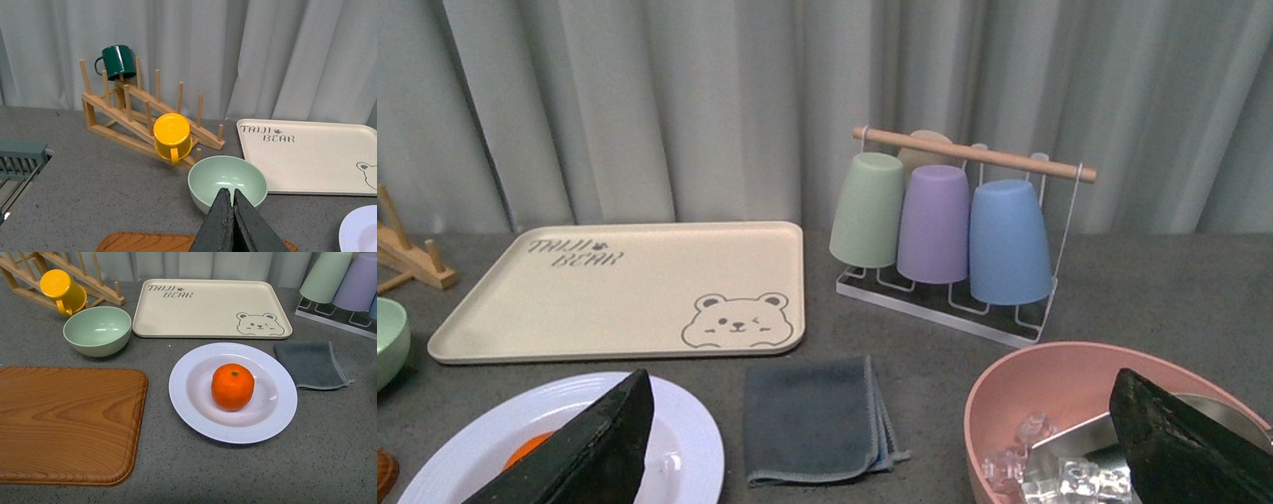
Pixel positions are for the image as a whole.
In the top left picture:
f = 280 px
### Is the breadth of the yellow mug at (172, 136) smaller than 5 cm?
No

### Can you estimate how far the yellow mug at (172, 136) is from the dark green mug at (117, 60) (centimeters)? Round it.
About 28 cm.

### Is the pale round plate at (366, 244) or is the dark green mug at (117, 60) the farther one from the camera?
I think the dark green mug.

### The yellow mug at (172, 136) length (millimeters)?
Roughly 95 mm at its longest.

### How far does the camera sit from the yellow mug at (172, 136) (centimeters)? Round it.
49 cm or so.

